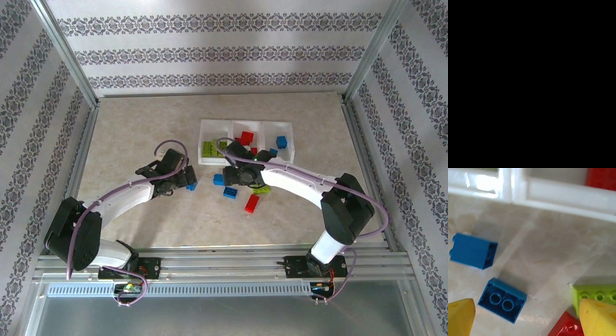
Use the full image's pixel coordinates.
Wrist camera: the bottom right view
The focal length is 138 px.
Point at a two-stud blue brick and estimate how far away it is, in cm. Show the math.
Location: (503, 300)
Opposite edges: (495, 313), (509, 286)
Apparent size = √((509 − 495)² + (313 − 286)²) = 30 px
True size ≈ 3.5 cm
Distance = focal length × true size ÷ apparent size = 138 × 3.5 ÷ 30 = 16.1 cm
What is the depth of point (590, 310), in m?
0.078
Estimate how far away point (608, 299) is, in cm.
14.8
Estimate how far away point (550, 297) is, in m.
0.174
